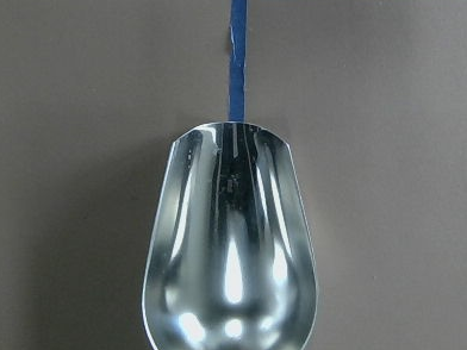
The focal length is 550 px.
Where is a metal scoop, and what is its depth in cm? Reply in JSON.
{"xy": [229, 283], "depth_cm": 31.7}
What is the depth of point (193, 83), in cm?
34.6
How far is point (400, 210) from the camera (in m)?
0.347
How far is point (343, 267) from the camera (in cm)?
34.6
